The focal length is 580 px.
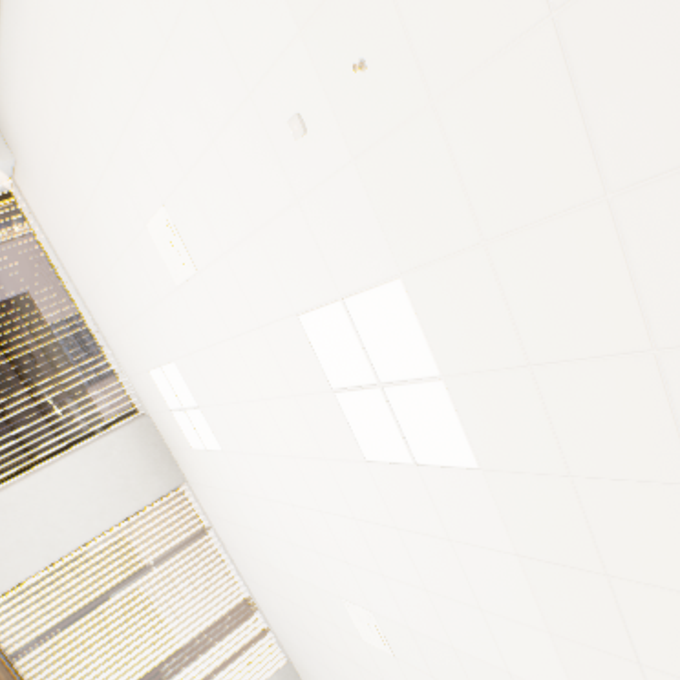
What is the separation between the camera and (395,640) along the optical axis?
447cm

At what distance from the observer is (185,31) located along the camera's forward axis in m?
3.14

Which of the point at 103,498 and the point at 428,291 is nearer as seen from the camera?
the point at 428,291

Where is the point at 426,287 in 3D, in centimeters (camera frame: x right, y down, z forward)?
(37, -20, 254)

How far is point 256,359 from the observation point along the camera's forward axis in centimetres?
415

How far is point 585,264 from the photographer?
6.32 ft

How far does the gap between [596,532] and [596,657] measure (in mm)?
830

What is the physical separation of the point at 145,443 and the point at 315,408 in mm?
4210

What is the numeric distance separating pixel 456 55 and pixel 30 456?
6314 centimetres

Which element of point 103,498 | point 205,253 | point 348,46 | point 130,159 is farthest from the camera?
point 103,498

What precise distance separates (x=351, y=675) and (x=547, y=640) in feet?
12.1

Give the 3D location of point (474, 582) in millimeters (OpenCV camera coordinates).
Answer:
(781, 1413, 3196)

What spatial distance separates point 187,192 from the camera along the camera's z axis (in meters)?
3.87

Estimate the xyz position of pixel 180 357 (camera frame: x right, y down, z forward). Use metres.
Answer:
(-1.45, 0.20, 5.40)

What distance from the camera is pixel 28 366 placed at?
57.4 metres

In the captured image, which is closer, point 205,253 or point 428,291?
point 428,291

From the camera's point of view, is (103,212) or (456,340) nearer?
(456,340)

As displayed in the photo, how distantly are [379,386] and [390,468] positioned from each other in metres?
0.59

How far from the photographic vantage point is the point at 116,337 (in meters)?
6.79

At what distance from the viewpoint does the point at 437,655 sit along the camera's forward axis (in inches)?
157

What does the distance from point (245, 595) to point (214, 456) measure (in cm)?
312

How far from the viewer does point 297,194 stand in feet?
9.78

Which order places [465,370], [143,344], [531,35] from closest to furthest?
1. [531,35]
2. [465,370]
3. [143,344]
